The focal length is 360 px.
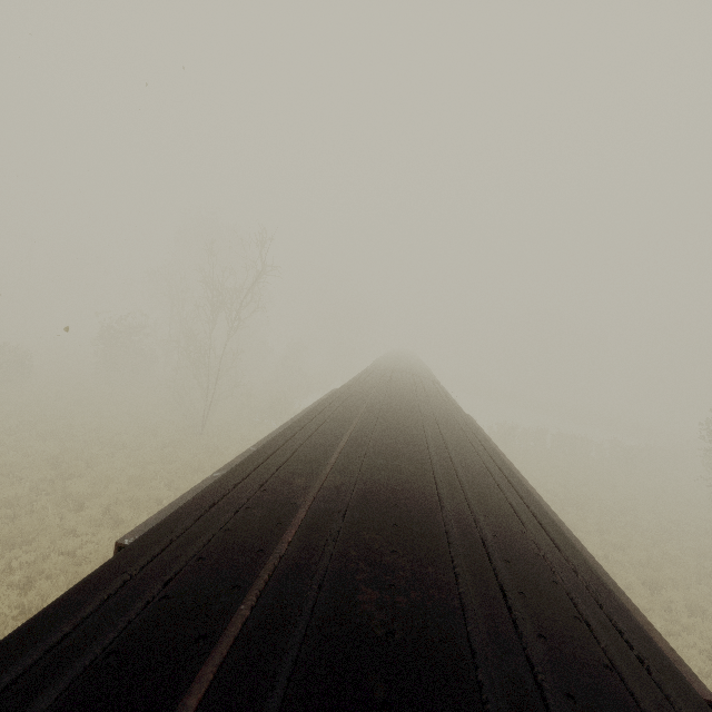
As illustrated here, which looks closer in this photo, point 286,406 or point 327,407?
point 327,407

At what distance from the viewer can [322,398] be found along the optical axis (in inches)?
323

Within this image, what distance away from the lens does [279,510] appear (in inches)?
111

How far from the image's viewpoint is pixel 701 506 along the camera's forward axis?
2045cm

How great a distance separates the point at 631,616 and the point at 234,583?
8.85 ft

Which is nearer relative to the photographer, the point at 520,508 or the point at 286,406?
the point at 520,508

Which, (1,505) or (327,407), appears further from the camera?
(1,505)

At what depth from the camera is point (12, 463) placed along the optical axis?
12727 millimetres

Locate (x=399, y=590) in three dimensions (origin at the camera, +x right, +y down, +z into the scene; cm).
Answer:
(25, 133, 202)

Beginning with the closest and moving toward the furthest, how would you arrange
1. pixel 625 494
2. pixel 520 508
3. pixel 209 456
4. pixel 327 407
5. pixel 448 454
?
pixel 520 508 < pixel 448 454 < pixel 327 407 < pixel 209 456 < pixel 625 494

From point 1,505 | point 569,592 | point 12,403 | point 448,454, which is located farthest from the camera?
point 12,403

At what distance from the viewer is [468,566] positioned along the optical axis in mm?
2396

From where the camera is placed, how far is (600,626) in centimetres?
224

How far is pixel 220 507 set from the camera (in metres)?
2.88

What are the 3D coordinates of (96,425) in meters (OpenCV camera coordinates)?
(-12.70, 3.40, 17.41)

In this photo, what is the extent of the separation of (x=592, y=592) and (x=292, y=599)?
222cm

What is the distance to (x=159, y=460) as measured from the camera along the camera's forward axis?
1526 centimetres

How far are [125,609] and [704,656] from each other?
14006 millimetres

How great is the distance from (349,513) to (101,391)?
1031 inches
